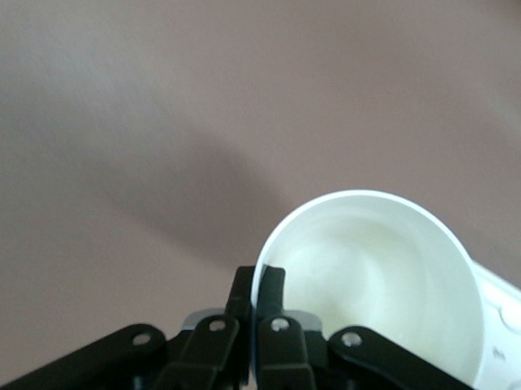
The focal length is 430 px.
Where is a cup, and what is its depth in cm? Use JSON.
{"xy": [368, 259], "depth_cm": 20.1}
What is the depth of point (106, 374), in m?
0.099
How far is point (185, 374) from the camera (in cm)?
9.3
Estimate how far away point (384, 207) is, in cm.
16.3
